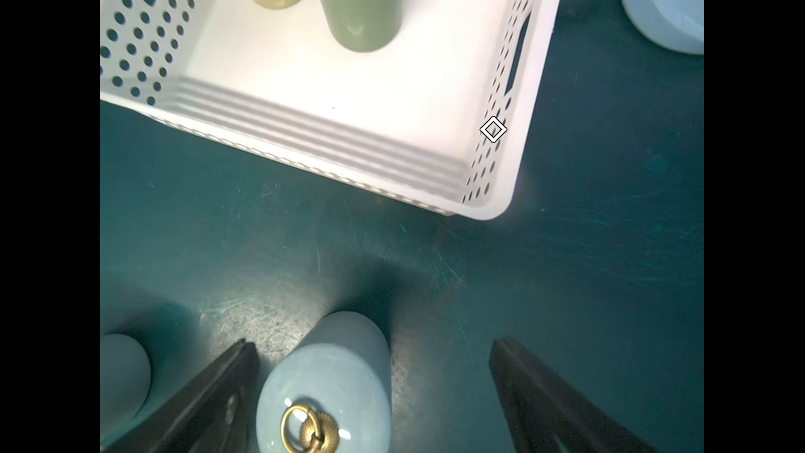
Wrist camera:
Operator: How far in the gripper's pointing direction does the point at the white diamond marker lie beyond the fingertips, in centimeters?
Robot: 15.2 cm.
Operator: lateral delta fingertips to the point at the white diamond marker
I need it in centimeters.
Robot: 9.4 cm to the right.
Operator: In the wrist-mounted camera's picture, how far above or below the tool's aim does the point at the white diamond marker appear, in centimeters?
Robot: 5.4 cm up.
